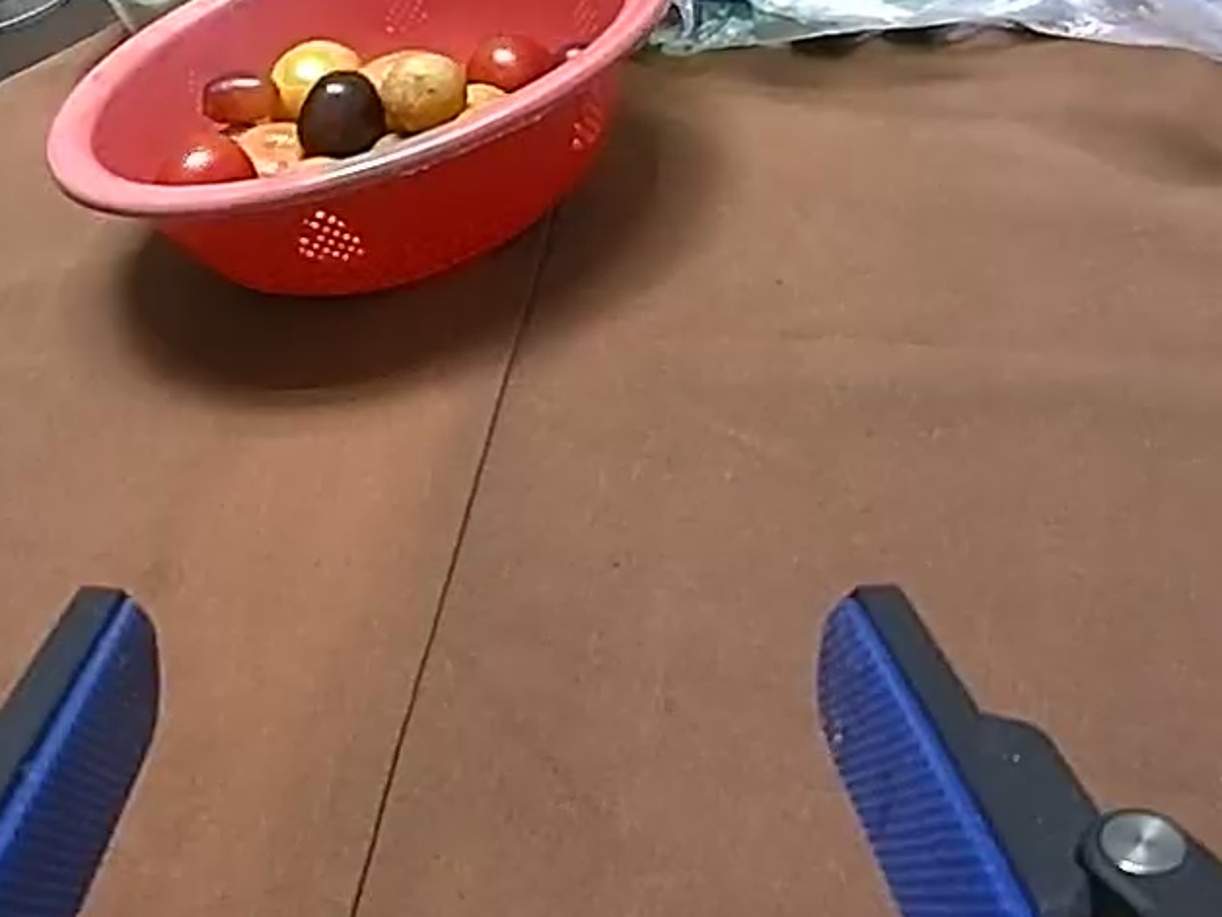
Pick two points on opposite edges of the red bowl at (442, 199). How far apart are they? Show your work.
Actual size ≈ 15.6 cm
Opposite edges: (102, 210), (664, 9)
Size in the image = √((664 − 102)² + (210 − 9)²) = 597 px
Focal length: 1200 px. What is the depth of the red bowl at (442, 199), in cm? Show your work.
Depth = focal length × actual size ÷ size in the image = 1200 × 15.6 ÷ 597 = 31.4 cm
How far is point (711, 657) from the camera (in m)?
0.213
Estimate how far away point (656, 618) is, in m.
0.224
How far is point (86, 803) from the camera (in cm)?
9.1
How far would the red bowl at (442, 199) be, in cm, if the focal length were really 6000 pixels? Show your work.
Depth = focal length × actual size ÷ size in the image = 6000 × 15.6 ÷ 597 = 156.8 cm
